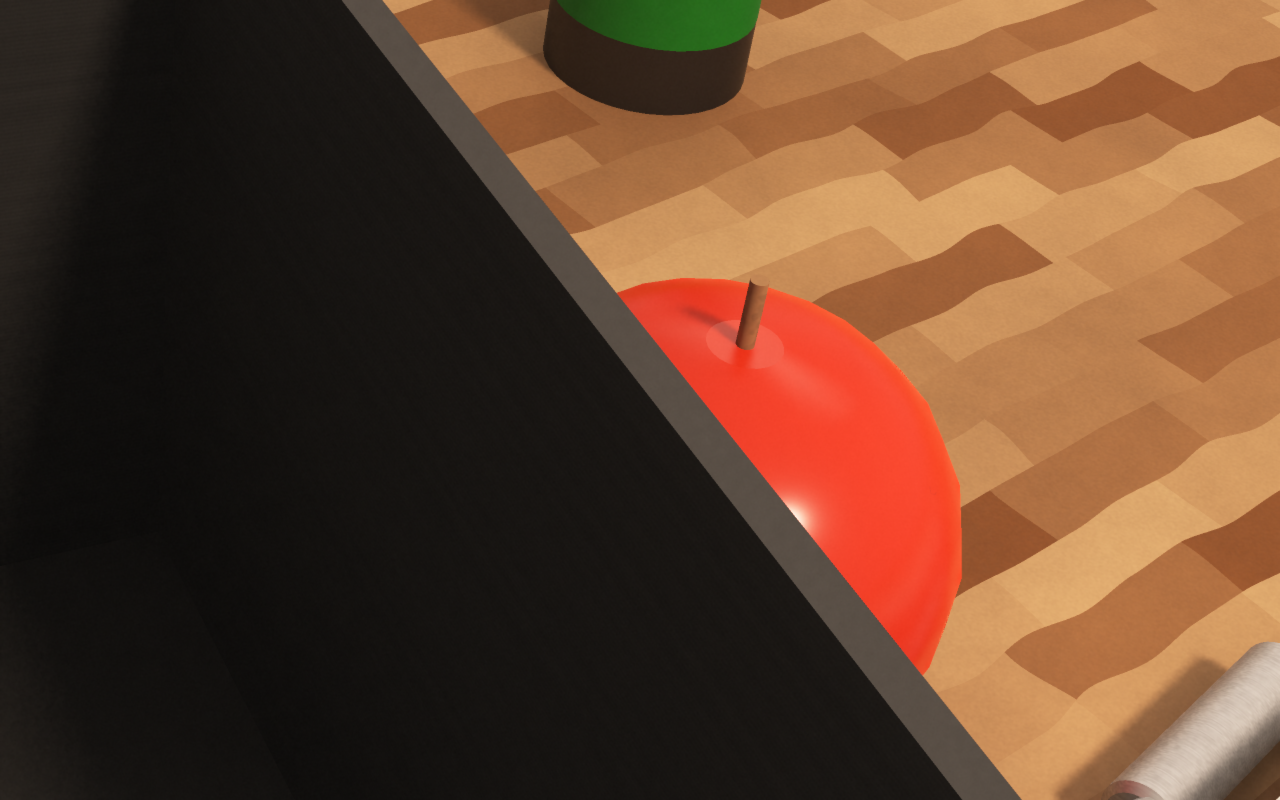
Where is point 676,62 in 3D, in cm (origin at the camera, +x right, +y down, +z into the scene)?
(0.7, -6.7, 45.3)

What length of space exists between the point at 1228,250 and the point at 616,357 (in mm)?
286

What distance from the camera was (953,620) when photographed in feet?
1.164

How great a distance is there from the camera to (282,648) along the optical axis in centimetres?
29.4

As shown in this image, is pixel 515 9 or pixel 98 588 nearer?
pixel 98 588

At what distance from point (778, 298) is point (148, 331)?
0.087 m

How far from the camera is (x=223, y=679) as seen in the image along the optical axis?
1.040 ft

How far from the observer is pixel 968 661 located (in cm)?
34.8

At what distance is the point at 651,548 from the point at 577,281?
0.99 inches

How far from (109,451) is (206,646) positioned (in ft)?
0.102

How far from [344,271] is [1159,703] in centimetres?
16.1

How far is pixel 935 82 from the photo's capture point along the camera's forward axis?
488mm

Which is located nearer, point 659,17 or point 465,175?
point 465,175

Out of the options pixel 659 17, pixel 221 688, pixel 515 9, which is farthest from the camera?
pixel 515 9

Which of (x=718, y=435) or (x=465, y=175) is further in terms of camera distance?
(x=465, y=175)

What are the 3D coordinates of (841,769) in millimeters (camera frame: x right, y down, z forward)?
(15, 28, 174)

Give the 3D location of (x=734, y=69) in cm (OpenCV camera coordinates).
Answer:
(1.9, -6.8, 46.4)

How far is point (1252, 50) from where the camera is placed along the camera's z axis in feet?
1.718

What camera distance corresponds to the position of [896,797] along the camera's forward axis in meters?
0.168

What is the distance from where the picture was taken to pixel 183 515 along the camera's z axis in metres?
0.324

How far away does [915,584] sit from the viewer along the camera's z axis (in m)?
0.288

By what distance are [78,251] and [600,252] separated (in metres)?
0.137

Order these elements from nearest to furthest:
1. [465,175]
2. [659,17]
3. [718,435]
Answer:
[718,435] → [465,175] → [659,17]
